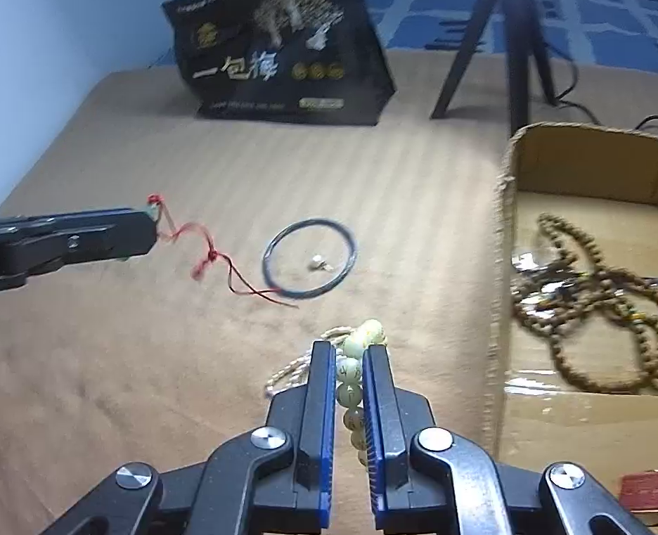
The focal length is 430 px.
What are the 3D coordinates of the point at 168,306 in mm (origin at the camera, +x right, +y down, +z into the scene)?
(-128, 32, 327)

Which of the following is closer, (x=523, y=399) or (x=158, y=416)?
(x=523, y=399)

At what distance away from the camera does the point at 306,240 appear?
33.6cm

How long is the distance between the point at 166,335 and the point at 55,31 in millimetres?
575

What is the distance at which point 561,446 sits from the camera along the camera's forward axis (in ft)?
0.647

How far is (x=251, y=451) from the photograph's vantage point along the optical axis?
3.00 inches

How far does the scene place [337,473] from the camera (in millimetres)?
226

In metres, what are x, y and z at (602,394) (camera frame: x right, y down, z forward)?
(0.157, 0.076, 0.208)

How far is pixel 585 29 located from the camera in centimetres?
48.5

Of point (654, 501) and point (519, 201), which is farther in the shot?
point (519, 201)

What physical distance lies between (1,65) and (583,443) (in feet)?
2.573

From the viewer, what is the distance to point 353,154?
388 mm

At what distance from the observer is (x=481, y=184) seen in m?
0.334

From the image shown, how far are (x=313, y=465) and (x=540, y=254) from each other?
251 millimetres

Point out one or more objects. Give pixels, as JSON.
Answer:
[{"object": "pale bead bracelet", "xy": [353, 379]}]

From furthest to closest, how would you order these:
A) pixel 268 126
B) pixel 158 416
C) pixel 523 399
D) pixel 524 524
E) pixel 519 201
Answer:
1. pixel 268 126
2. pixel 519 201
3. pixel 158 416
4. pixel 523 399
5. pixel 524 524

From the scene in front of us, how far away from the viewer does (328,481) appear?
0.074 meters

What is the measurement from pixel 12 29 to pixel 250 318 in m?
0.593
